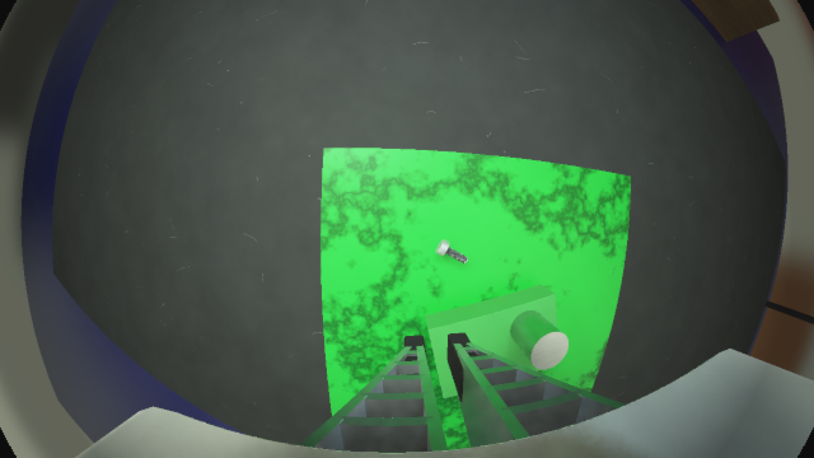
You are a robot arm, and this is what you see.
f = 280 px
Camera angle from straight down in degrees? 6°.
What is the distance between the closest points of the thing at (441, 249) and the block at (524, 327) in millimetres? 46mm.
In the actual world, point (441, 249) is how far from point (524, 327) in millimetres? 104mm.
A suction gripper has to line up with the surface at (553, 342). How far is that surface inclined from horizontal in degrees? 0°.
